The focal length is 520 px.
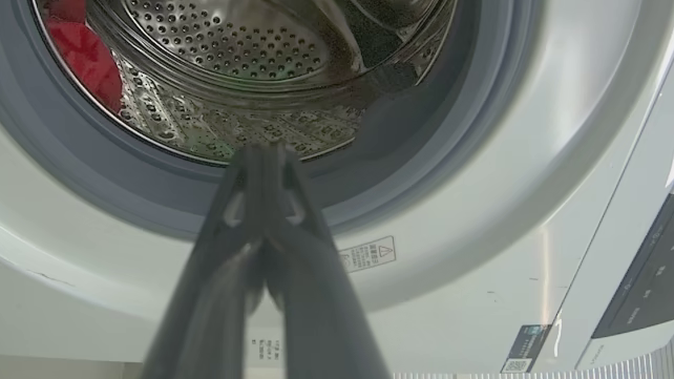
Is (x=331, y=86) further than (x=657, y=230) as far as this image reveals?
Yes

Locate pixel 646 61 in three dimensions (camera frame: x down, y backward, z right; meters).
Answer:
(-0.073, -0.305, 0.173)

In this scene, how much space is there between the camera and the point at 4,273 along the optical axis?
374 mm

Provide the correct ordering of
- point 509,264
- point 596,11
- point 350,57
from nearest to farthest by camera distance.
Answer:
point 596,11
point 509,264
point 350,57

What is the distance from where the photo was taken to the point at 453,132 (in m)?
0.341

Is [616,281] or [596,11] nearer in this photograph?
[596,11]

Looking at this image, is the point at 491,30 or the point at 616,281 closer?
the point at 491,30

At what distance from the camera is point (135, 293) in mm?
411

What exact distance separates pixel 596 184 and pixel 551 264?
6.8 centimetres

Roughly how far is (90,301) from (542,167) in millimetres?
342

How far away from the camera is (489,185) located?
0.358 m

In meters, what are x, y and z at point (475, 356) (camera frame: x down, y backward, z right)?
(0.131, -0.443, 0.107)

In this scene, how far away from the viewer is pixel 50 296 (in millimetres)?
391

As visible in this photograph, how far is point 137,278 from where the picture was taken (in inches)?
15.87

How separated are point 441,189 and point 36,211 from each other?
0.291 metres

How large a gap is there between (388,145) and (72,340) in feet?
0.994

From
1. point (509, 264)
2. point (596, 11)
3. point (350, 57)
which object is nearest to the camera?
point (596, 11)

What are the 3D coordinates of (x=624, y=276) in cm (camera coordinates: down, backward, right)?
(6.2, -41.0, 20.7)

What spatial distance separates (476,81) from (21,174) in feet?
1.029

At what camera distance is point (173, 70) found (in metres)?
0.727

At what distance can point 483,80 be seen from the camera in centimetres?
31.8

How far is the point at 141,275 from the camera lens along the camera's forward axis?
402mm

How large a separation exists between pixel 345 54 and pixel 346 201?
0.381 m
